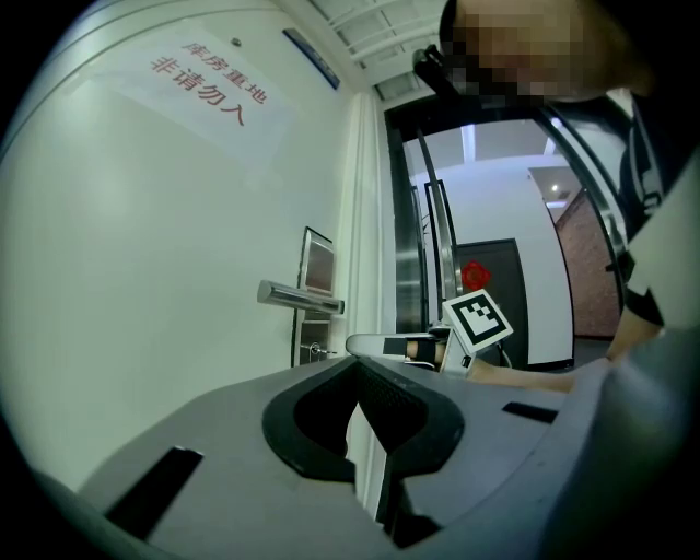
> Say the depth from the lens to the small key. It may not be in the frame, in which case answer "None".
0.251 m
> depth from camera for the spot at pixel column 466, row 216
3.376 m
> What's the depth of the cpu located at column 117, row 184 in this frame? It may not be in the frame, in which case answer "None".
None
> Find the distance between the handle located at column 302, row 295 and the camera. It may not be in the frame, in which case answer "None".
0.167 m
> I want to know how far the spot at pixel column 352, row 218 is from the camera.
0.347 m
